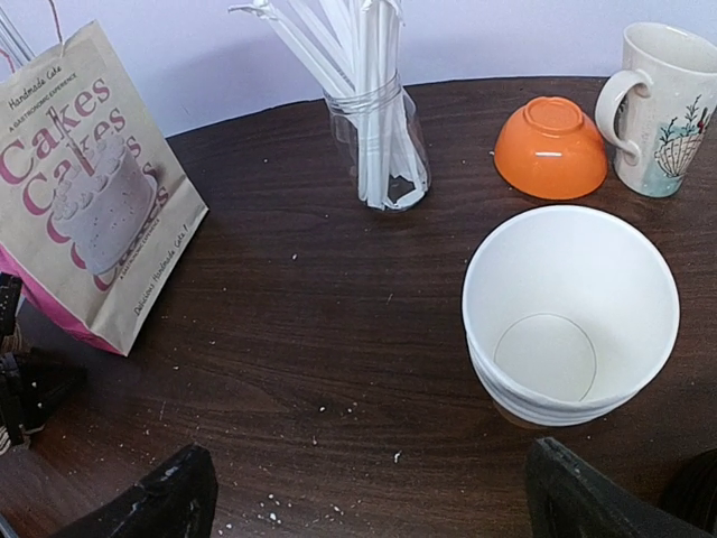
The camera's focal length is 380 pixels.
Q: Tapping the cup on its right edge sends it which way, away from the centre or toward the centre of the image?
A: toward the centre
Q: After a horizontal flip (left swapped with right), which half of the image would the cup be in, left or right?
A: left
